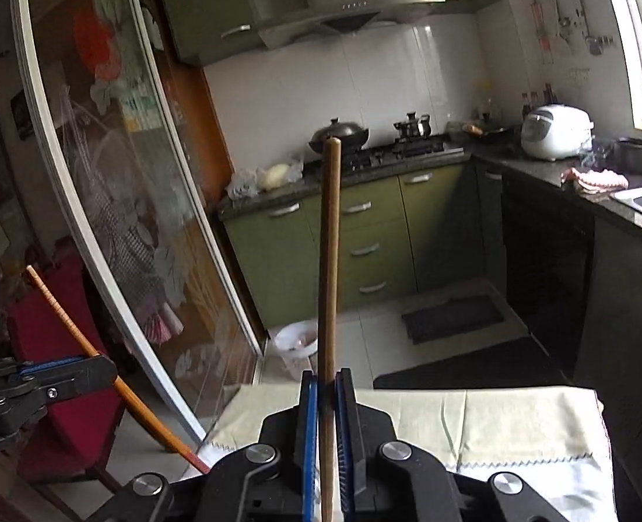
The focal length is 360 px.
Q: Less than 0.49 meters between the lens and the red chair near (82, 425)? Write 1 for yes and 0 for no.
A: 0
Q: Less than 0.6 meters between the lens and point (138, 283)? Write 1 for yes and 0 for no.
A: 0
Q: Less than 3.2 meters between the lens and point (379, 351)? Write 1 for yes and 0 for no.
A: 1
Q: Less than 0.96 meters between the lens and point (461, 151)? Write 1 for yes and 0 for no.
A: 0
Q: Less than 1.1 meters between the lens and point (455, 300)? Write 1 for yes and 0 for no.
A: 0
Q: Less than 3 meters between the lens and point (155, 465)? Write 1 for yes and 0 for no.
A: 1
